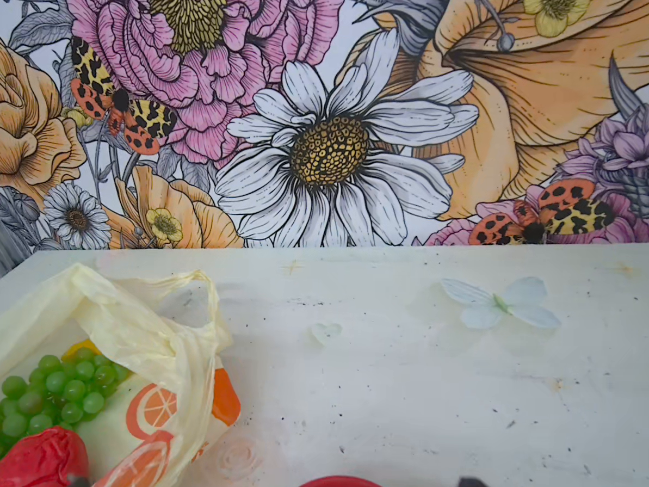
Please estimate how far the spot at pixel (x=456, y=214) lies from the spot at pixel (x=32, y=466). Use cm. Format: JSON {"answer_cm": 51.3}
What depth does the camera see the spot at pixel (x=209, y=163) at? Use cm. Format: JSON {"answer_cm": 51.9}
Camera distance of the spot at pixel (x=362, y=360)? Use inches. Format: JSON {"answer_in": 14.3}
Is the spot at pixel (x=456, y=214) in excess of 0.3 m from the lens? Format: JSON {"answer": true}
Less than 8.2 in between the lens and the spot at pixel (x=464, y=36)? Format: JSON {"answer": false}
